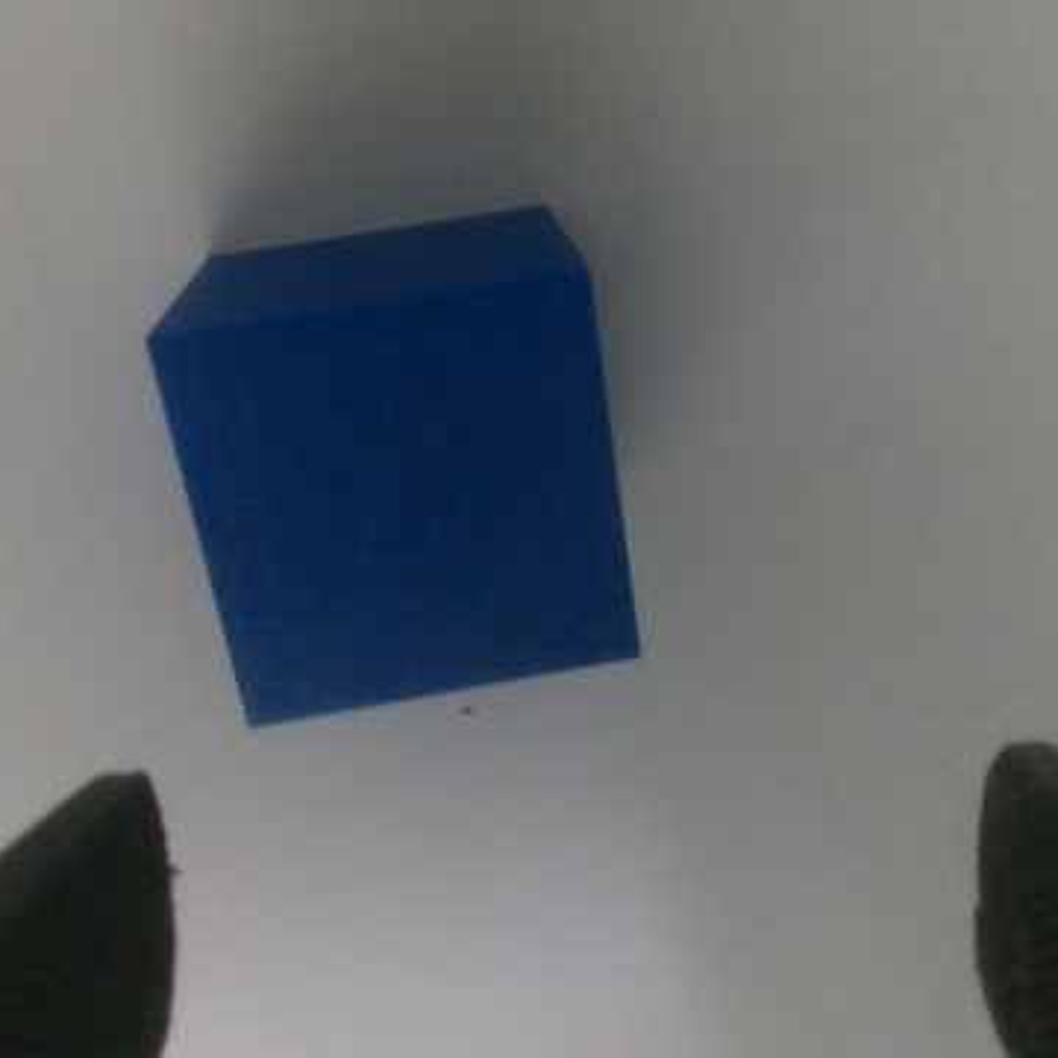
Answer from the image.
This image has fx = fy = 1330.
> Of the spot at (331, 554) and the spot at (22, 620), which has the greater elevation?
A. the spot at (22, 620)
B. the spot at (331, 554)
B
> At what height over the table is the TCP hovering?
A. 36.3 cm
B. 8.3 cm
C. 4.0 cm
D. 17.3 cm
B
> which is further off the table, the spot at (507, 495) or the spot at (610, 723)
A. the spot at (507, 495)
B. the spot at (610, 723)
A
